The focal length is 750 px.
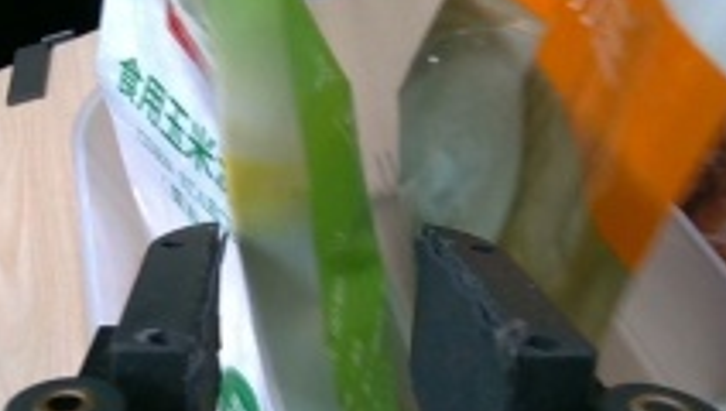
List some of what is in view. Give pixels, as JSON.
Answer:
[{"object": "green bag", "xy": [275, 162]}]

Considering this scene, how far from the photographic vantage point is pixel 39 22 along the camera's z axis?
32.44 inches

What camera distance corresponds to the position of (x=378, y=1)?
241 mm

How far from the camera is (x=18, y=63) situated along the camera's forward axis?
1.287 feet

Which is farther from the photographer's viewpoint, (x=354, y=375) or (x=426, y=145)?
(x=426, y=145)

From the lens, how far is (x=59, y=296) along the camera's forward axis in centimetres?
29.5

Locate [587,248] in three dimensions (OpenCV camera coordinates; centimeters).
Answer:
(4.0, 0.8, 14.5)

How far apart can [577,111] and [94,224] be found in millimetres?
125

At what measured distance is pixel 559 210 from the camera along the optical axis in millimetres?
163

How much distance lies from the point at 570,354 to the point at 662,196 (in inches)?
2.44

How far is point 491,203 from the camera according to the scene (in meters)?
0.195

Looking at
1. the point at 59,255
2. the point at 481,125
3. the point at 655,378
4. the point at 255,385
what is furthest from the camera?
the point at 59,255

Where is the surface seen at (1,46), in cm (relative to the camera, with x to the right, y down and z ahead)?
(-42.7, -19.0, 83.3)

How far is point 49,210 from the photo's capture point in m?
0.325

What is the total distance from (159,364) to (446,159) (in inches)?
6.42

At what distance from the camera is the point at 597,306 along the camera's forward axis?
5.36 inches

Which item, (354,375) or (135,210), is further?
(135,210)

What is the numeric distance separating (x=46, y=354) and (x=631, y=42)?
23.6 cm
